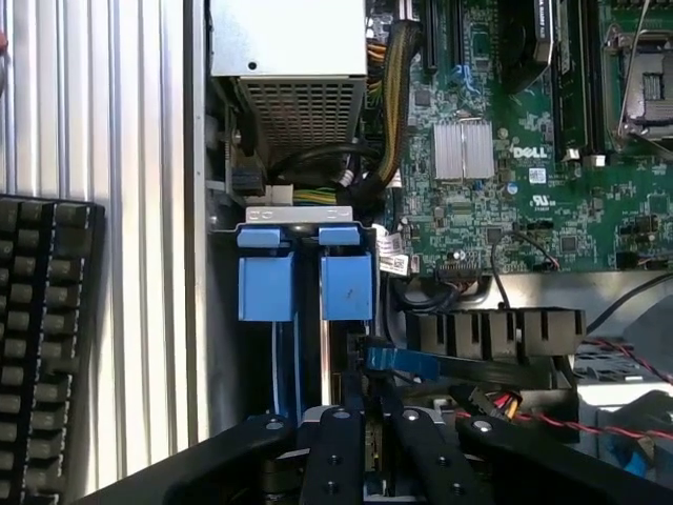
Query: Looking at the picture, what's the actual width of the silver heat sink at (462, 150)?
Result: 4.5 centimeters
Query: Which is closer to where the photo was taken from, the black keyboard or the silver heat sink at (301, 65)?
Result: The silver heat sink
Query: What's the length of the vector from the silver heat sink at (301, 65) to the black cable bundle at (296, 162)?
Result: 7.3 centimeters
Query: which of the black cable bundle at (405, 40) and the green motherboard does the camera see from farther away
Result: The green motherboard
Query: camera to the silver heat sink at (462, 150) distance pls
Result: 30.7 centimeters
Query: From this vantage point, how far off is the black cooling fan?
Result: 25.9 centimeters
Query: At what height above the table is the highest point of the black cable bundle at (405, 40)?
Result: 9.8 centimeters
